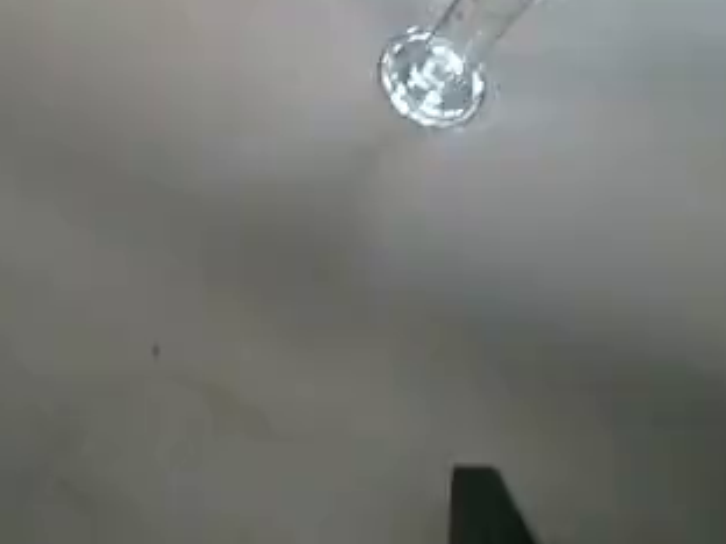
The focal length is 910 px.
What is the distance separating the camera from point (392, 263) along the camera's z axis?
0.445 meters

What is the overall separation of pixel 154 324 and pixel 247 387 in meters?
0.049

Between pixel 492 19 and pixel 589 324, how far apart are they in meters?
0.159

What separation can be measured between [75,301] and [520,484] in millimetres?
215

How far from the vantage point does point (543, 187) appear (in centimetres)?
49.3

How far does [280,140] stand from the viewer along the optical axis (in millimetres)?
449

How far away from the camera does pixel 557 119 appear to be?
1.686 feet

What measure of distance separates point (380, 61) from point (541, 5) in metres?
0.120

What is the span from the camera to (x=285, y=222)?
0.434 meters

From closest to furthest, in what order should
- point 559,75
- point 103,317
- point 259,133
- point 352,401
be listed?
point 103,317, point 352,401, point 259,133, point 559,75

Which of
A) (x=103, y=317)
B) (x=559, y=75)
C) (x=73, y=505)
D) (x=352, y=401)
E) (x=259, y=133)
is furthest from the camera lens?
(x=559, y=75)

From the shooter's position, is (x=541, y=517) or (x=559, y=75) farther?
(x=559, y=75)

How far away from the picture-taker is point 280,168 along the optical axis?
0.443m

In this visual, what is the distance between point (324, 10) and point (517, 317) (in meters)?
0.193

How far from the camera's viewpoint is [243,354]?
40.3 cm

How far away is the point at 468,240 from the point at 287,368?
0.119 metres

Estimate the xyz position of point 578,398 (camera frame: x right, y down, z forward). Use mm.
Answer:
(101, 59, 453)

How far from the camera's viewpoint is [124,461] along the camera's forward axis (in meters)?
0.370

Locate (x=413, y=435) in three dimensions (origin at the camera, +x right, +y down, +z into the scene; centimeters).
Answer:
(2.1, 7.2, 41.7)

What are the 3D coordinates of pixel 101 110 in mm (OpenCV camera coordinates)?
(-126, -78, 421)

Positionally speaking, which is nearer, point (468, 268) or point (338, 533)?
point (338, 533)

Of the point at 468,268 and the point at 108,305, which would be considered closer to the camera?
the point at 108,305

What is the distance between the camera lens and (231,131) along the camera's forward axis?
44.1 centimetres
